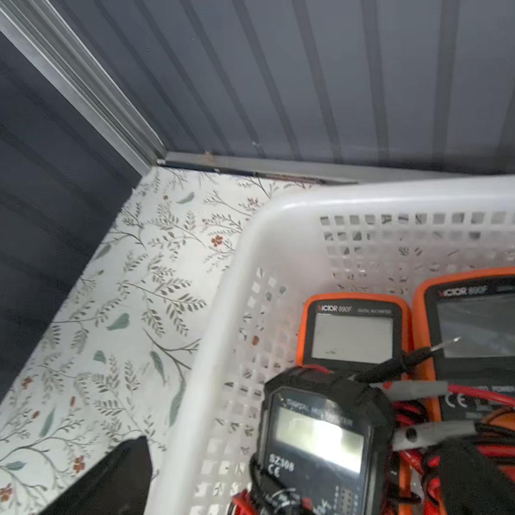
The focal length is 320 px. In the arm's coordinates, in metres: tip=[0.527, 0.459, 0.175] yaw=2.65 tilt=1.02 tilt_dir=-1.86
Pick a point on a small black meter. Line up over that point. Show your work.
Small black meter: pixel (328, 424)
Where the gripper would land: (340, 464)
Offset right in the picture ≈ -0.004 m
Offset up in the picture ≈ 0.016 m
Picture right, in the arm's axes = (cos(yaw), sin(yaw)) = (cos(2.65), sin(2.65)) = (-0.882, 0.472)
Picture up, in the arm's axes = (-sin(yaw), cos(yaw)) = (-0.472, -0.882)
Move = offset right × picture right + offset up × picture up = -0.004 × (-0.882, 0.472) + 0.016 × (-0.472, -0.882) = (-0.004, -0.016) m
New position = tip + move = (0.527, 0.459) + (-0.004, -0.016) = (0.523, 0.443) m
Distance to move = √((-0.004)² + (-0.016)²) = 0.016 m
Lined up before moving (within 0.02 m)? 0.016 < 0.02, so yes
